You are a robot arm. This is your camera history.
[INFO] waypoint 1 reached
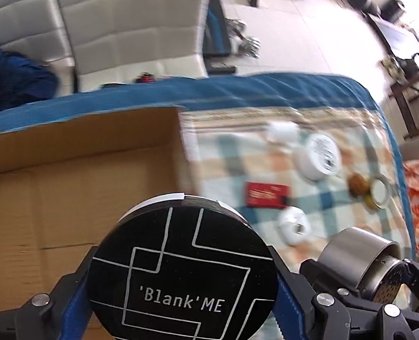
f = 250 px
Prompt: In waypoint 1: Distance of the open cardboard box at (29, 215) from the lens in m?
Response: 0.277 m

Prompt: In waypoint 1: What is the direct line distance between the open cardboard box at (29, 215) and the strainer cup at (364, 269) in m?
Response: 0.376 m

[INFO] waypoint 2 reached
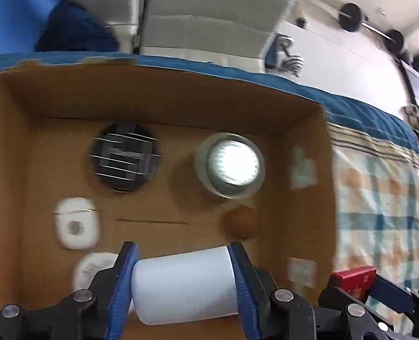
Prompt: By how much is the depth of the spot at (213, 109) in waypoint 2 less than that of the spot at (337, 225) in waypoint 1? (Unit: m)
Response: 0.110 m

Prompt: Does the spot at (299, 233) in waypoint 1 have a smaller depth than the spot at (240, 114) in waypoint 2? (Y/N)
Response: N

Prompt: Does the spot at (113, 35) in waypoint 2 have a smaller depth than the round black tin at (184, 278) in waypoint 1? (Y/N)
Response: N

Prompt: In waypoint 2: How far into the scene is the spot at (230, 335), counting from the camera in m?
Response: 0.222 m

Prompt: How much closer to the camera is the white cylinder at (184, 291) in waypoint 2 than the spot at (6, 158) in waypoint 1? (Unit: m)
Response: 0.156 m

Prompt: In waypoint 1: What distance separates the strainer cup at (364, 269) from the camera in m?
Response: 0.123 m

